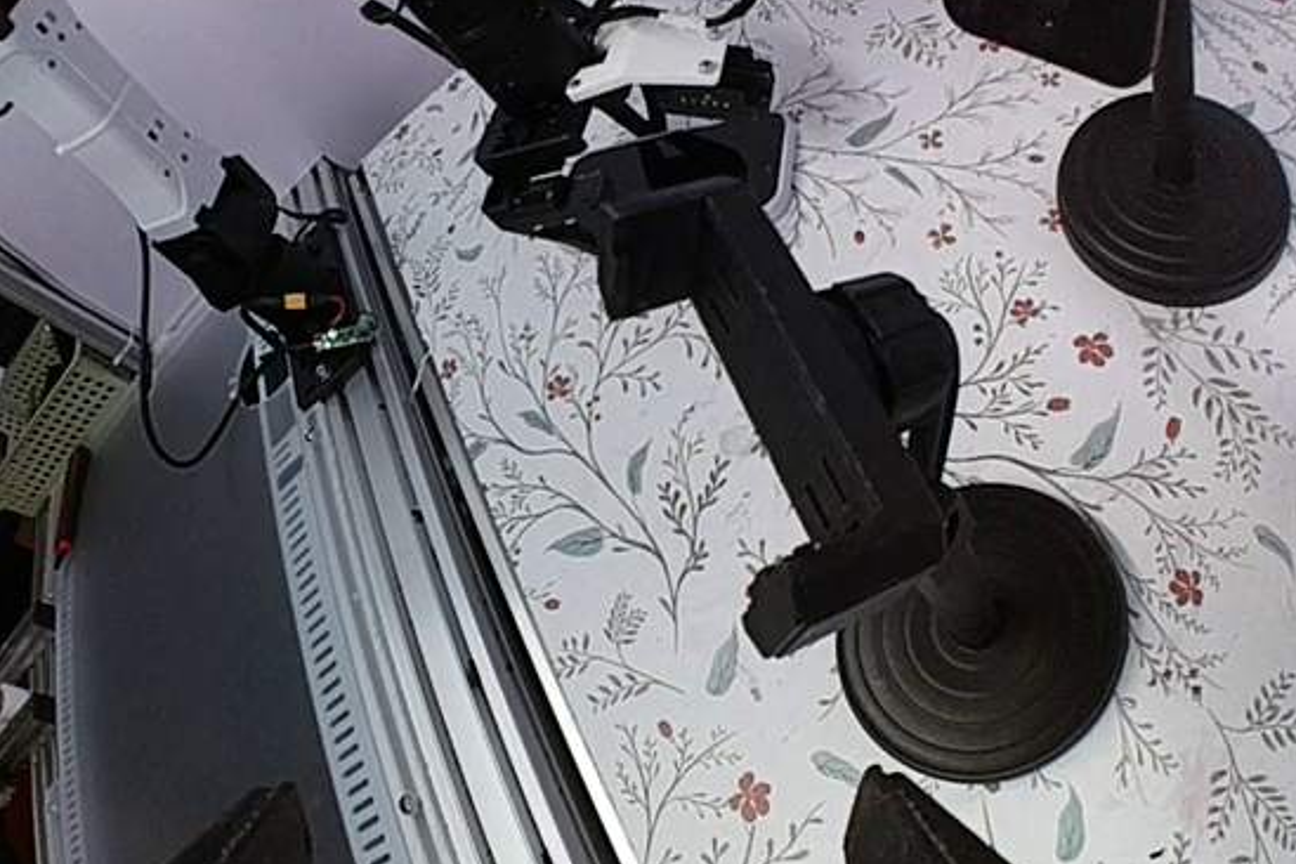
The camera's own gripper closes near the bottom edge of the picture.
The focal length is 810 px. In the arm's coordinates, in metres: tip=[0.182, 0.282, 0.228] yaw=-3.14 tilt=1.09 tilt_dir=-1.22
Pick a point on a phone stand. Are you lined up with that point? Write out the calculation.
Phone stand: at (1172, 185)
Spot straight below the gripper: (904, 820)
Gap right in the image ≈ 0.178 m
Gap up in the image ≈ 0.215 m
Image right, in the arm's axes = (cos(yaw), sin(yaw)) = (cos(-3.14), sin(-3.14)) = (-1.000, -0.002)
Image up, in the arm's axes = (-sin(yaw), cos(yaw)) = (0.002, -1.000)
Move = gap right × image right + gap up × image up = 0.178 × (-1.000, -0.002) + 0.215 × (0.002, -1.000) = (-0.178, -0.215) m
Target = tip + move = (0.182, 0.282) + (-0.178, -0.215) = (0.004, 0.067) m
Distance to move = √((-0.178)² + (-0.215)²) = 0.279 m
Lined up (within 0.02 m)? 0.279 ≥ 0.02, so no
